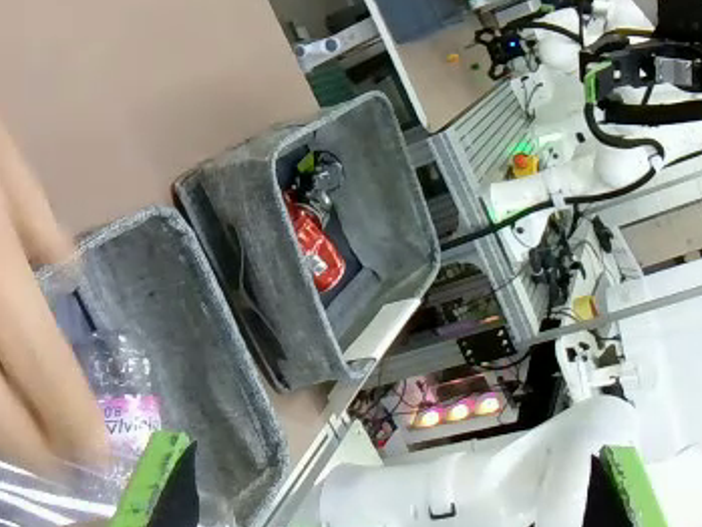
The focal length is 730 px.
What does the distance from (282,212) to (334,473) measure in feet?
1.492

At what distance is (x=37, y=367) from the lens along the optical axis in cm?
21.0

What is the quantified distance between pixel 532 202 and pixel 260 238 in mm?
1350

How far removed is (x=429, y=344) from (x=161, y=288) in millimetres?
1596

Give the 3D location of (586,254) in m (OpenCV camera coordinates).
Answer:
(0.781, -0.031, 2.340)

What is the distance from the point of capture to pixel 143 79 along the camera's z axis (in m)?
0.631

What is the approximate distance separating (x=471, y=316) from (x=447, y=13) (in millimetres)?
815

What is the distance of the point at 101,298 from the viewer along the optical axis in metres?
0.501

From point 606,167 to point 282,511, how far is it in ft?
4.202

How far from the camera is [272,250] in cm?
60.1

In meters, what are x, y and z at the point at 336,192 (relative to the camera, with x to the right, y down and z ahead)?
(-0.016, -0.084, 0.852)

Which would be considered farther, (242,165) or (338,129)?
(338,129)

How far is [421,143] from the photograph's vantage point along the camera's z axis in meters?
1.747

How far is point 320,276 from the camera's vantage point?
72.3cm

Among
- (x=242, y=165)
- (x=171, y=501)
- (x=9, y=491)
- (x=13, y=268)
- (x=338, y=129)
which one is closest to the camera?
(x=171, y=501)

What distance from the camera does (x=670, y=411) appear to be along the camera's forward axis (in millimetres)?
1760

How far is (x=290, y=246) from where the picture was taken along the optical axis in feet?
1.945

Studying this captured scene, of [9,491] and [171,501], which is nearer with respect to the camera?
[171,501]

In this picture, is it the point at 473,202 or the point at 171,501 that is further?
the point at 473,202

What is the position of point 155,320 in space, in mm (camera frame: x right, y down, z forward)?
(-142, 41, 517)

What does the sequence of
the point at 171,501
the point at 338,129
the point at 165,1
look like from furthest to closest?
1. the point at 338,129
2. the point at 165,1
3. the point at 171,501

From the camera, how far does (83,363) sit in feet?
1.586

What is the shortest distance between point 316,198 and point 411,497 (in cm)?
37.4
